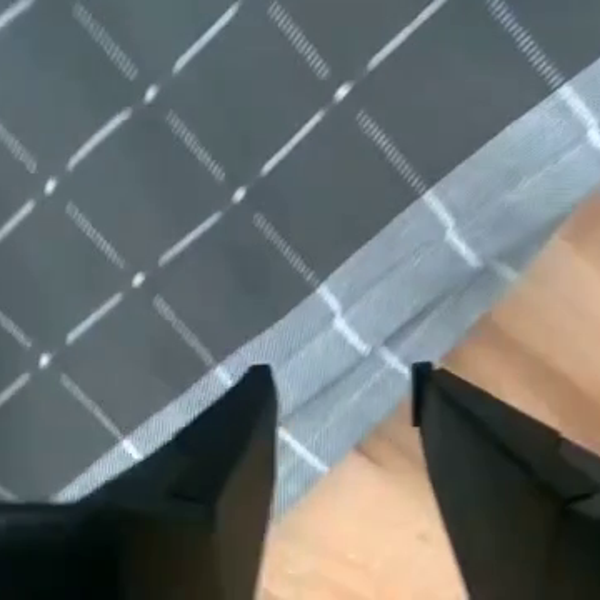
What's the left-right separation from the fingertips to the grid cloth @ (122, 199)? Tell me briefly.

Roughly 5.6 cm left.

The grid cloth @ (122, 199) relative to the end effector axis, up/down, as seen from the wrist camera? Tell me briefly.

Just 3.2 cm up.

How far must the jaws travel forward to reach the level of the grid cloth @ (122, 199)? Tell me briefly.

Around 4.0 cm to go.

